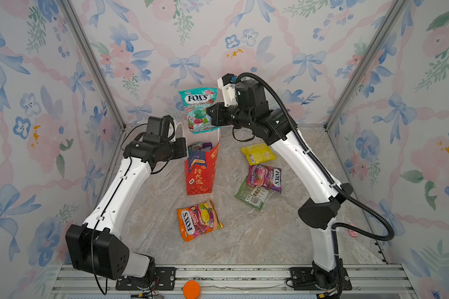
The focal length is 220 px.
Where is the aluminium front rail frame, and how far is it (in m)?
(263, 289), 0.737 m
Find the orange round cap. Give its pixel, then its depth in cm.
(192, 288), 65.3 cm
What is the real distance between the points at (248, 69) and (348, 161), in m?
0.686
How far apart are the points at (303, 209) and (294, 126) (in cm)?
21.1
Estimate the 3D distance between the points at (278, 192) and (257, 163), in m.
0.163
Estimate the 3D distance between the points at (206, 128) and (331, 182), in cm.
41.8
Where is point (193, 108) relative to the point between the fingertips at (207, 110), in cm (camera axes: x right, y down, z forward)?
-4.9, -1.1, 3.1
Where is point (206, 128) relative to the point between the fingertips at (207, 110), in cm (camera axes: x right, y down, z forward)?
-0.4, 5.5, 4.4
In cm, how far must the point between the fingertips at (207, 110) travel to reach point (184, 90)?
11.1
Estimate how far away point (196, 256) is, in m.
0.806
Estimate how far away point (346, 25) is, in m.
0.856
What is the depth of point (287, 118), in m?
0.494
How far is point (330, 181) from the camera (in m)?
0.496
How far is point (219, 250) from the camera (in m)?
0.816
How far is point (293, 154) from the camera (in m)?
0.501
